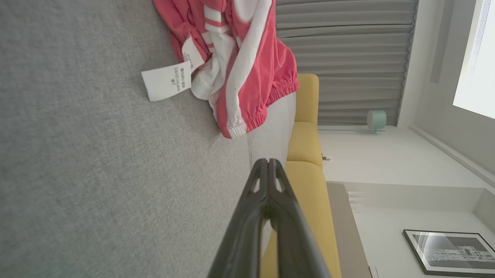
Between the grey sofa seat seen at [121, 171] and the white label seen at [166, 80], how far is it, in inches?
Just about 2.7 in.
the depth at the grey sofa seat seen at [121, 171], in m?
About 0.130 m from the camera.
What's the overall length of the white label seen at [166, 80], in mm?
I'd say 32 mm.
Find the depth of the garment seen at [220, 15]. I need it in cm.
That's 15.0 cm.
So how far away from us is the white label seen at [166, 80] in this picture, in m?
The camera is 0.146 m from the white label seen at [166, 80].
